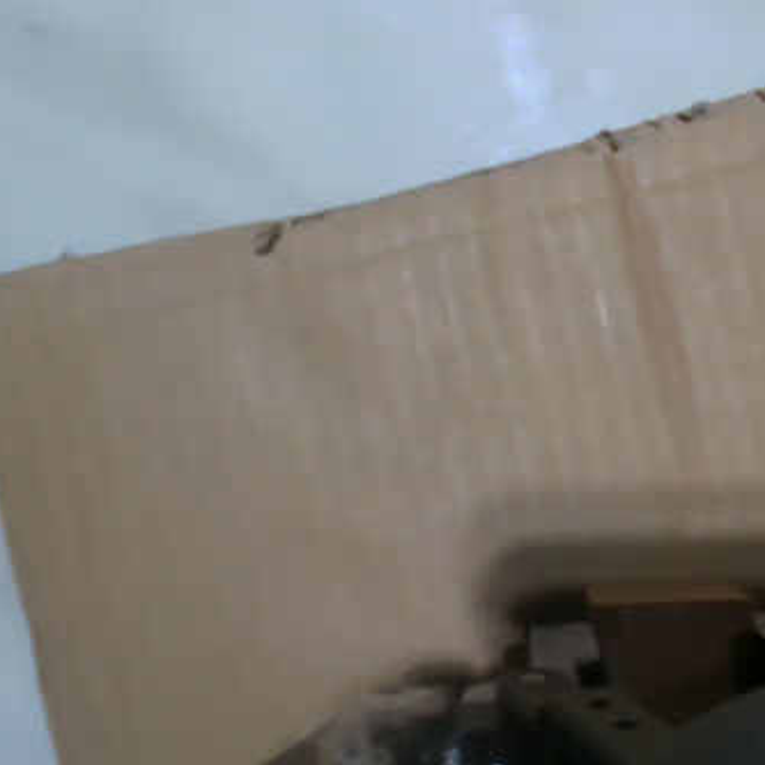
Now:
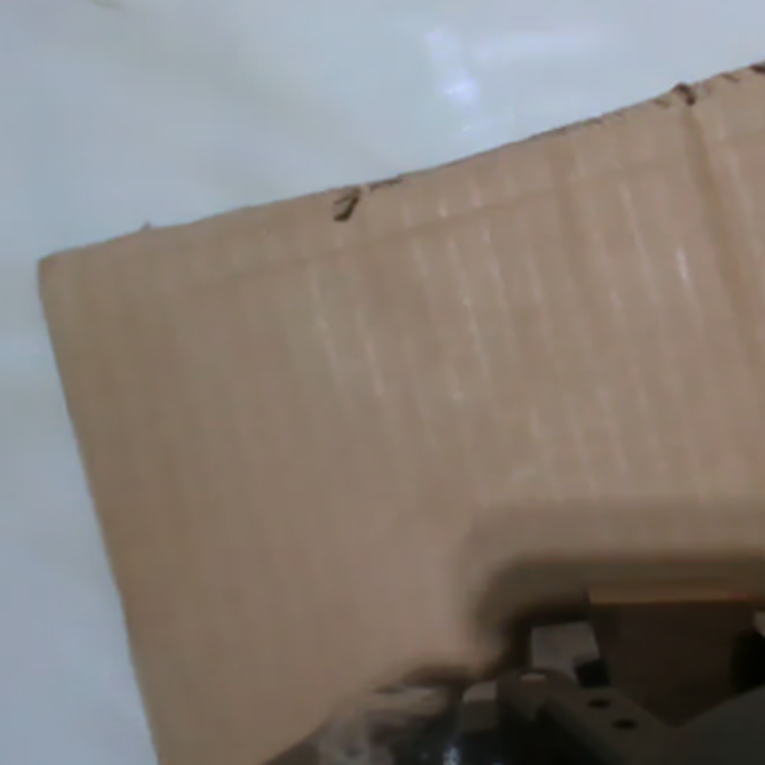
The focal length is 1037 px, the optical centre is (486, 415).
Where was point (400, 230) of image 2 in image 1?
[322, 267]
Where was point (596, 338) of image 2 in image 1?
[513, 380]
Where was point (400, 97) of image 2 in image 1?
[328, 133]
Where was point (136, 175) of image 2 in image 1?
[62, 203]
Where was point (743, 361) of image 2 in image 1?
[658, 407]
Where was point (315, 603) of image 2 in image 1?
[226, 636]
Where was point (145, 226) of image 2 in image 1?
[64, 254]
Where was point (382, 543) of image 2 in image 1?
[295, 578]
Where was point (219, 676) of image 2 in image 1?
[128, 707]
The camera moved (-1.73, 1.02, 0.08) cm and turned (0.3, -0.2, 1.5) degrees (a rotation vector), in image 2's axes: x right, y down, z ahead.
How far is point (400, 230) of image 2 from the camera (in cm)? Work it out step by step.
In image 1: (322, 267)
Lens distortion: small
Without the rotation = (322, 267) rotated by (-0.3, 0.2, -1.5) degrees = (322, 277)
Disparity in x = 322 − 400 = -78 px
Pixels from centre = 322 − 486 = -164 px
Depth = (focal length × move right − pixels from centre × move ahead) ÷ disparity = (1037 × (-1.73) − (-164) × 0.08) ÷ (-78) = (-1794.01 − (-13.12)) ÷ (-78) = -1780.89 ÷ (-78) = 22.8 cm
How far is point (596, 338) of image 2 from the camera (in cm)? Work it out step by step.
In image 1: (513, 380)
Lens distortion: small
Without the rotation = (513, 380) rotated by (-0.3, 0.2, -1.5) degrees = (516, 385)
Disparity in x = 516 − 596 = -80 px
Pixels from centre = 516 − 486 = 30 px
Depth = (focal length × move right − pixels from centre × move ahead) ÷ disparity = (1037 × (-1.73) − 30 × 0.08) ÷ (-80) = (-1794.01 − 2.4) ÷ (-80) = -1796.41 ÷ (-80) = 22.5 cm
